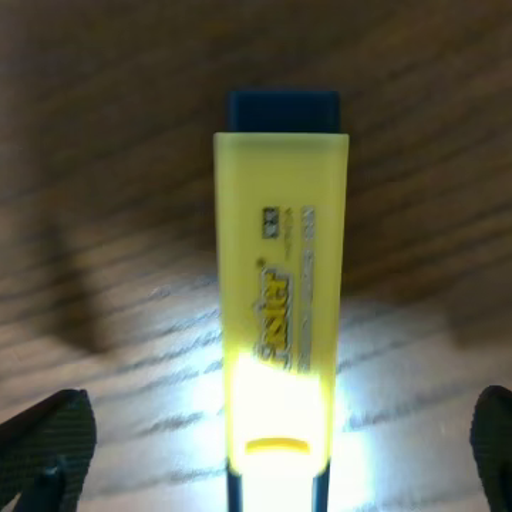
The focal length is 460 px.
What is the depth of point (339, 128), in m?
0.089
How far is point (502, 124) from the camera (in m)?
0.099
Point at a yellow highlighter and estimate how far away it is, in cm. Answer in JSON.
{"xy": [282, 148], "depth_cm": 8.5}
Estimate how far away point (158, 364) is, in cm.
11.2
